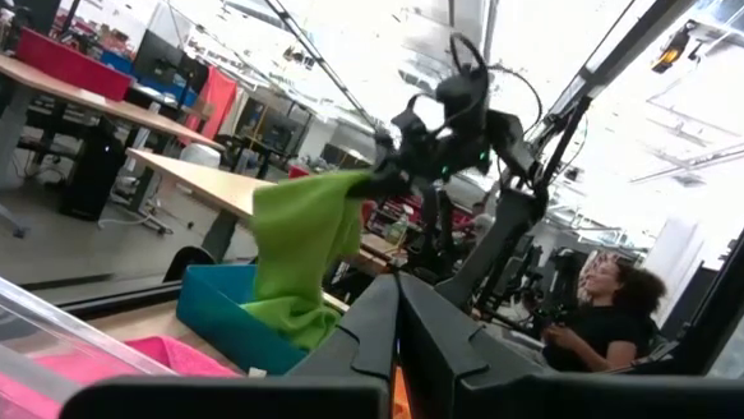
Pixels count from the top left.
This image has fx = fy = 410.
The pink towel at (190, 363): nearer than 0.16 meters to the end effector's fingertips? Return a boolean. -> false
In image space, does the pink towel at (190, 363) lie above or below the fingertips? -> below
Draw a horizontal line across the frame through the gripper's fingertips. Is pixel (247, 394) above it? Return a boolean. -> false
